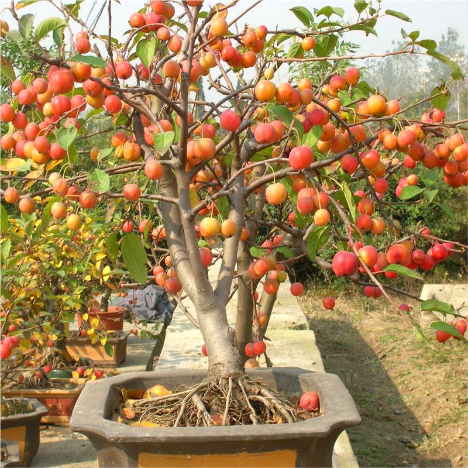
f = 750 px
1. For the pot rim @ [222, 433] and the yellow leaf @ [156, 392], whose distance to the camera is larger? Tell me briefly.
The yellow leaf is further away.
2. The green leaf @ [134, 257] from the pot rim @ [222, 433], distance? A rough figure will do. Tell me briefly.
Somewhere around 33 cm.
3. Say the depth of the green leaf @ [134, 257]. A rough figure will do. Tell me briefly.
It's 114 cm away.
